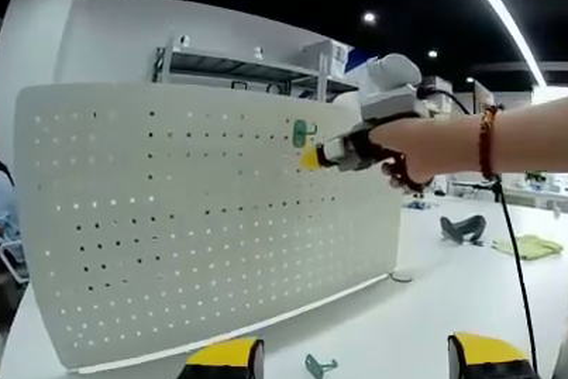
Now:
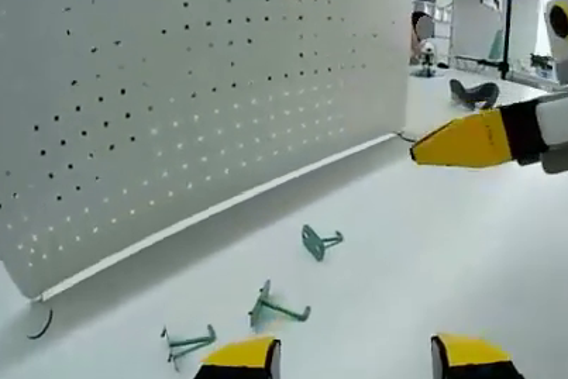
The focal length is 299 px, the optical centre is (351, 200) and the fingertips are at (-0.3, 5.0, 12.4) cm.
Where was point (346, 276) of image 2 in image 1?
out of view
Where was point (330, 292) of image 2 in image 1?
out of view
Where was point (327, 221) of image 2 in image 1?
[326, 352]
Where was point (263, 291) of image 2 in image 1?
out of view
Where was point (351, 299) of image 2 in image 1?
out of view
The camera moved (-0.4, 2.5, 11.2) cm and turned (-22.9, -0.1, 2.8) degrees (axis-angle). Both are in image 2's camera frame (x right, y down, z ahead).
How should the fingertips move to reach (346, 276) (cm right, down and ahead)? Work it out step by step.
In image 1: out of view, so can't triangulate
Depth ≈ 27.2 cm
Right of the camera ≈ -0.5 cm
Down from the camera ≈ 7.1 cm
Offset = (right, down, depth) − fingertips = (-0.5, 7.1, 27.2) − (-0.3, 5.0, 12.4) = (-0.2, 2.1, 14.8) cm
Is that point where the fingertips would close? no
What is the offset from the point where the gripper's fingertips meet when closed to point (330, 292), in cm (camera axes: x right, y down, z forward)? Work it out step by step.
In image 1: out of view, so can't triangulate
Depth ≈ 25.6 cm
Right of the camera ≈ -1.8 cm
Down from the camera ≈ 8.2 cm
Offset = (right, down, depth) − fingertips = (-1.8, 8.2, 25.6) − (-0.3, 5.0, 12.4) = (-1.5, 3.2, 13.2) cm
Is that point where the fingertips would close? no
